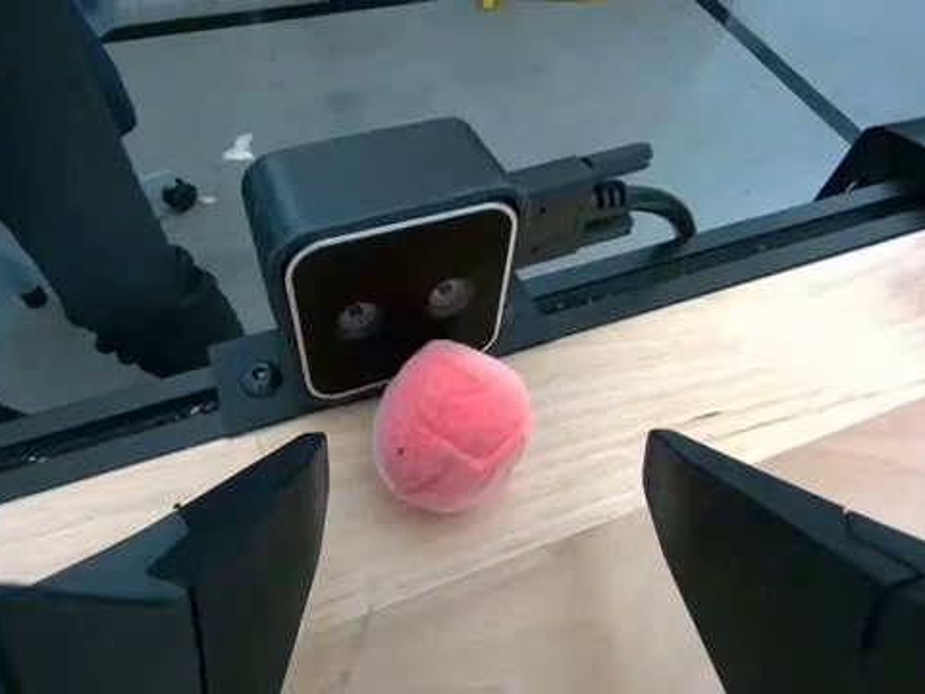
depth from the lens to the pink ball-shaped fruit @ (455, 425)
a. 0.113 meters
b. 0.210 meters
a

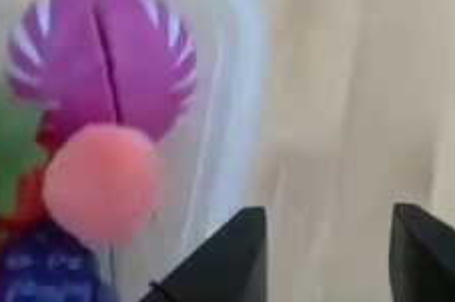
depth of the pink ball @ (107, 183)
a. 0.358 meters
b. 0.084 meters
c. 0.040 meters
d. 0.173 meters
d

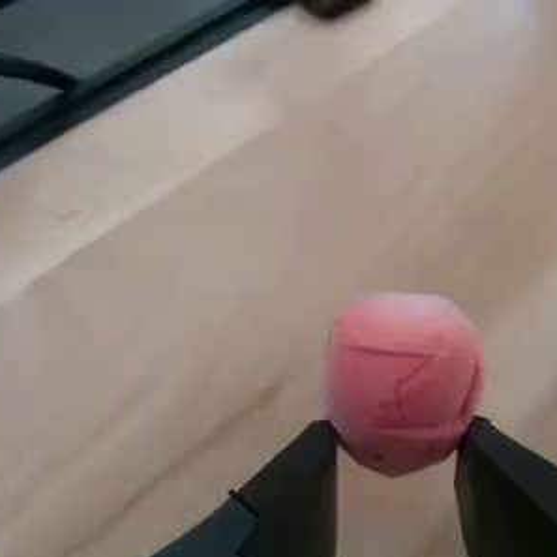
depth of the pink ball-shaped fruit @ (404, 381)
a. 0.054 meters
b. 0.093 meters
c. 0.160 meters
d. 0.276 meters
b

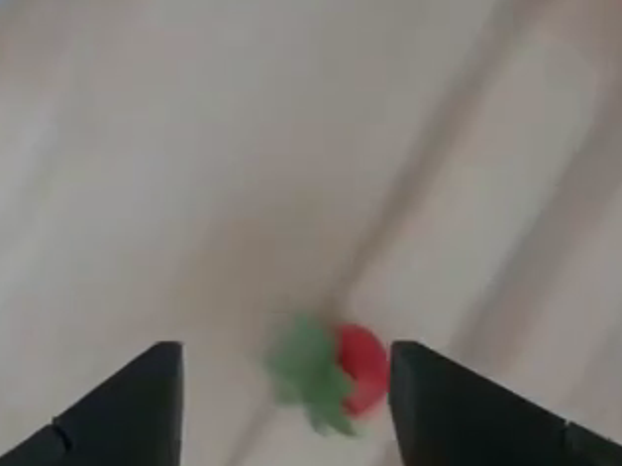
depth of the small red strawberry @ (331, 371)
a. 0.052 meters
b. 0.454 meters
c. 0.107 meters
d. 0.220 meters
d

